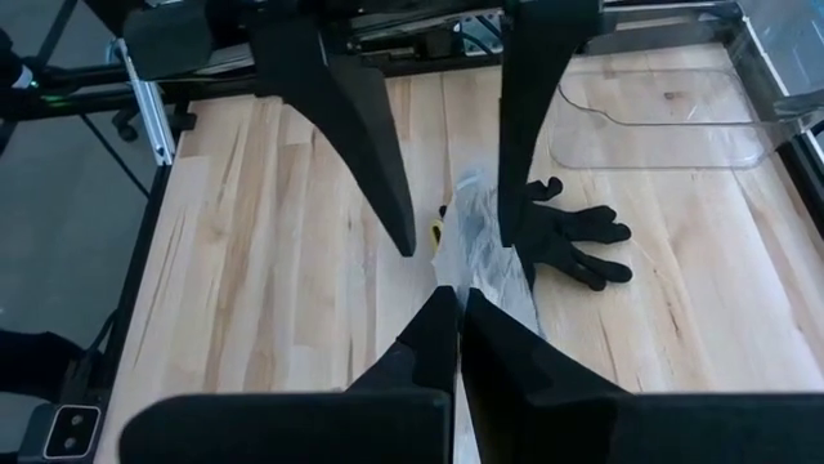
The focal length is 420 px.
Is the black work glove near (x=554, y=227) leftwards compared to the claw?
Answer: No
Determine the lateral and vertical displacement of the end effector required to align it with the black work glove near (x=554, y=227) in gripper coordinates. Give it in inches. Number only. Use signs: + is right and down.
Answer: (5, 3)
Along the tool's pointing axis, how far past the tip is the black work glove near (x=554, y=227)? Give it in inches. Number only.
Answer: 11
